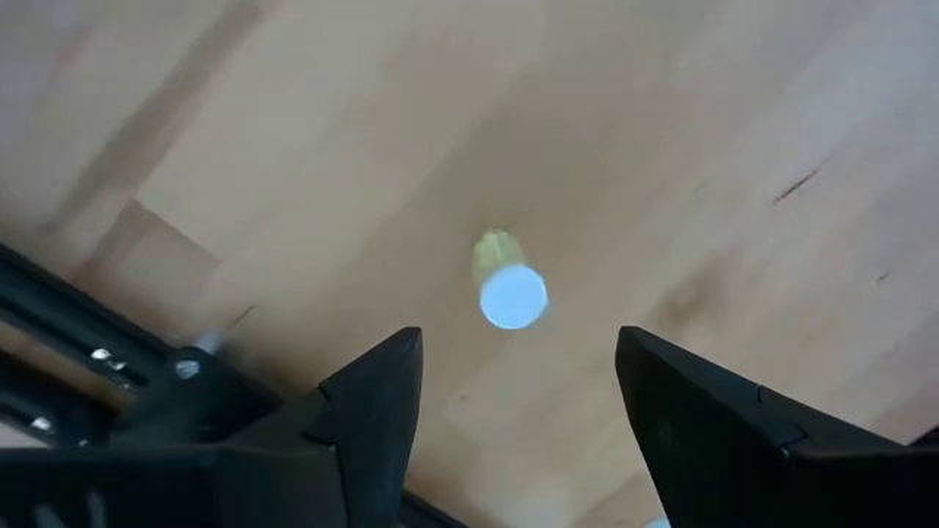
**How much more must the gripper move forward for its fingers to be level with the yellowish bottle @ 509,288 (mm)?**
82 millimeters

